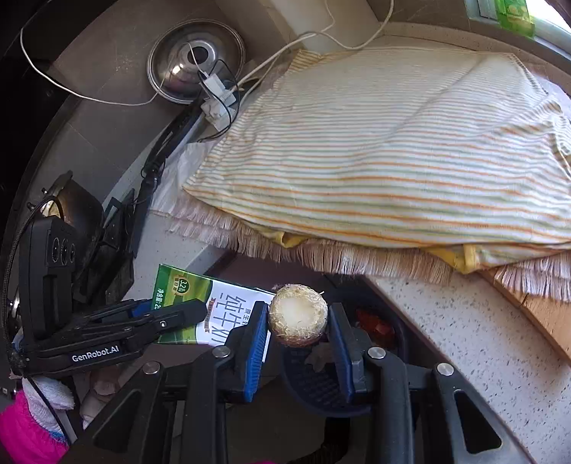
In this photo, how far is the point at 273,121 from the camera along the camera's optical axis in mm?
340

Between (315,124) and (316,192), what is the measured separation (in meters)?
0.126

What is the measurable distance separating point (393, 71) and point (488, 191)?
0.964 feet

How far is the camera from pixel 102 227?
42.0 cm

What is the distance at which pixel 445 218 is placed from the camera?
13.9cm

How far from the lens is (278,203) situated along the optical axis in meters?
0.244

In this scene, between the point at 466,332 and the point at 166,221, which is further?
the point at 166,221

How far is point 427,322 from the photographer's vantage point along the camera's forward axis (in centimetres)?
13.4

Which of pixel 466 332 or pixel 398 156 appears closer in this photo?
pixel 466 332

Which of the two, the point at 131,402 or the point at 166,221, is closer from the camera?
the point at 131,402

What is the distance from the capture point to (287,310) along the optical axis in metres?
0.106

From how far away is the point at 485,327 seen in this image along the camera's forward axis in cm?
10.8

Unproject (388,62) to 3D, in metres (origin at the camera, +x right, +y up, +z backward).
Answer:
(0.185, 0.318, -0.317)

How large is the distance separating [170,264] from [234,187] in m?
0.143

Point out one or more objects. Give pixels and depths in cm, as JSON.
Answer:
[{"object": "pale corn-cob stub", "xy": [298, 316], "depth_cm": 10.5}, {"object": "dark blue plastic bin", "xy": [324, 393], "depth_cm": 40.7}]

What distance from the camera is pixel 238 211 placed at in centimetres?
26.9

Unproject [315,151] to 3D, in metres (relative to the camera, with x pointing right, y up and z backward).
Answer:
(0.033, 0.094, -0.257)

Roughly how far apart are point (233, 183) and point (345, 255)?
0.176 meters
